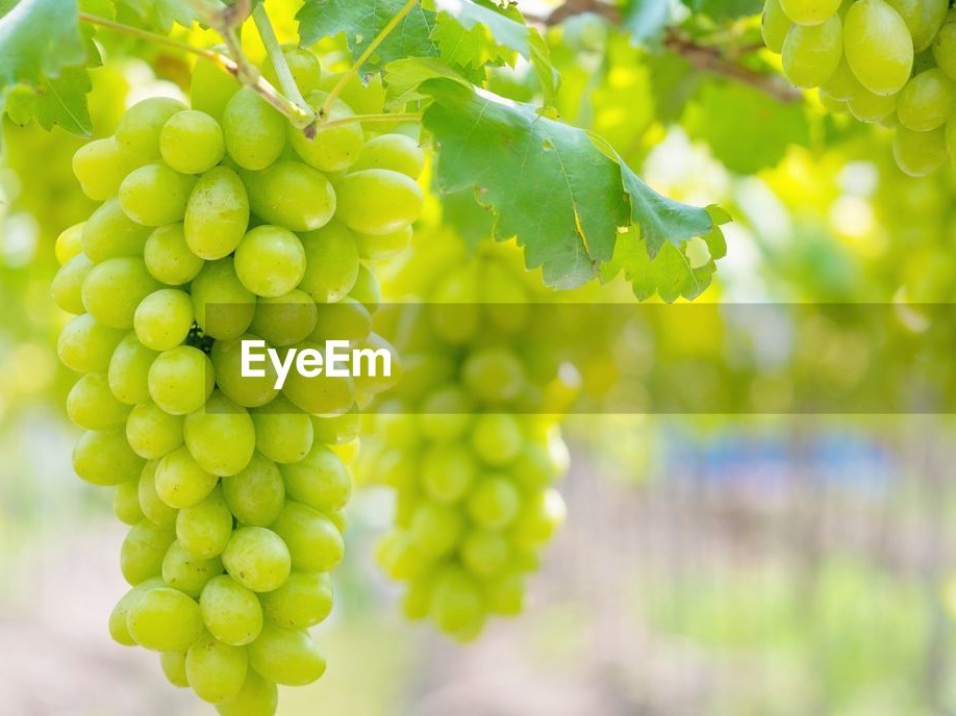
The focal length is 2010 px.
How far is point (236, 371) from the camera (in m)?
0.61
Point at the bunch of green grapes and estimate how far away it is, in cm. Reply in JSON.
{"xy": [181, 380], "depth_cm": 59.8}
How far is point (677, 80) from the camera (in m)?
0.91
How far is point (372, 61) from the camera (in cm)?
64.0
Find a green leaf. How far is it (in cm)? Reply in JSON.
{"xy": [1, 73], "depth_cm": 56.7}
